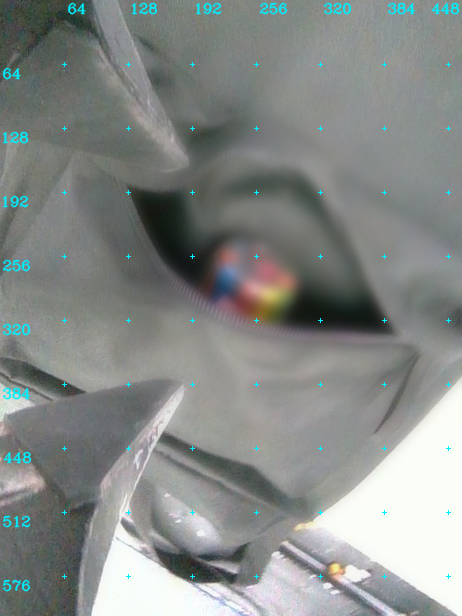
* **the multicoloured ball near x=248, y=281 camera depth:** 19 cm
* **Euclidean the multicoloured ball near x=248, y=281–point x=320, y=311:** 5 cm
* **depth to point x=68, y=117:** 10 cm
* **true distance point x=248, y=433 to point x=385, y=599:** 28 cm
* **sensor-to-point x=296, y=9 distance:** 18 cm
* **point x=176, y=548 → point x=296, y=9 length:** 38 cm
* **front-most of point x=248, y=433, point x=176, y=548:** point x=248, y=433
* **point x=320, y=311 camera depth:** 22 cm
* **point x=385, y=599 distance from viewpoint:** 39 cm
